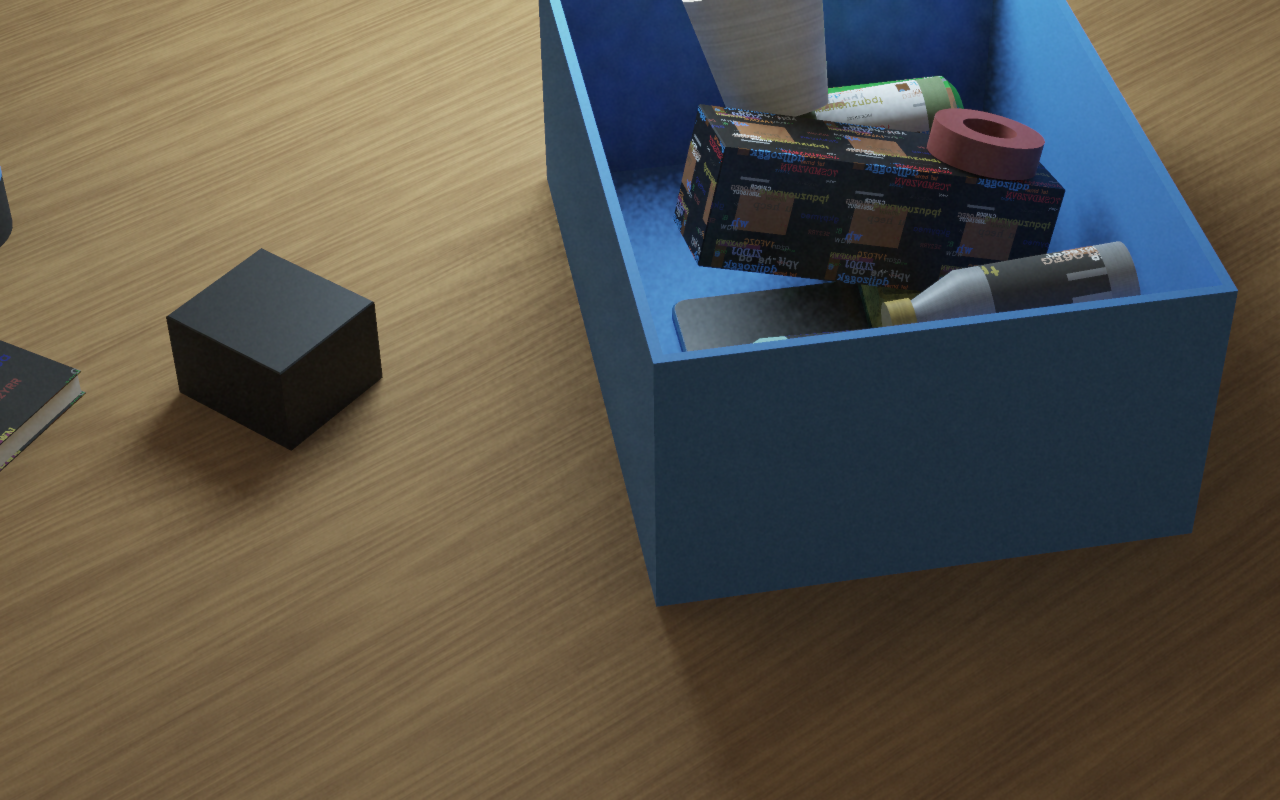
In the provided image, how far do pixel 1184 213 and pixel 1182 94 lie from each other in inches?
16.22

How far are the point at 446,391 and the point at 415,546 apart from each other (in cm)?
13.1

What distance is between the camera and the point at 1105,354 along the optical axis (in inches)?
48.26

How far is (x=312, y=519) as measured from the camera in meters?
1.342

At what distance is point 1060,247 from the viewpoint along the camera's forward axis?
147.5cm

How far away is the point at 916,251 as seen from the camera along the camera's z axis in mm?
1370

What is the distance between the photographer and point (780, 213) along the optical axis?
52.81 inches

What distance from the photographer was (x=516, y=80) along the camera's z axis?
1.674 metres

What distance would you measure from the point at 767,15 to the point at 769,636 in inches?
14.09

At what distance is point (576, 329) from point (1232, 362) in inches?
15.51

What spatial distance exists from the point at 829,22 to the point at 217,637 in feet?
1.868

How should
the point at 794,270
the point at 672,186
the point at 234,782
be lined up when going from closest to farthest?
the point at 234,782, the point at 794,270, the point at 672,186

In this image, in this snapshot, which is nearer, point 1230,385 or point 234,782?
point 234,782

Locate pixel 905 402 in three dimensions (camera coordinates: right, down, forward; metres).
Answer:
(0.135, 0.001, 1.223)

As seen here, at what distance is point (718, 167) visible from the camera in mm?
1325

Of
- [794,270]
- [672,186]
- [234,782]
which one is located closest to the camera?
[234,782]

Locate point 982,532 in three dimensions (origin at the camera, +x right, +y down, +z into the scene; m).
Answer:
(0.184, 0.071, 1.295)

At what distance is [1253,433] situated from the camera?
1.386 metres

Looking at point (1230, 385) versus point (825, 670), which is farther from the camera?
point (1230, 385)

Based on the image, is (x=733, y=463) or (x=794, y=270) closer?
(x=733, y=463)

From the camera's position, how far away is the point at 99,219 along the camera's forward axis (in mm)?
1558

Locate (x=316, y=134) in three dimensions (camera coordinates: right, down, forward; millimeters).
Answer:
(-219, -180, 1628)

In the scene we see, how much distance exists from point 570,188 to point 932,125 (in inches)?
8.77
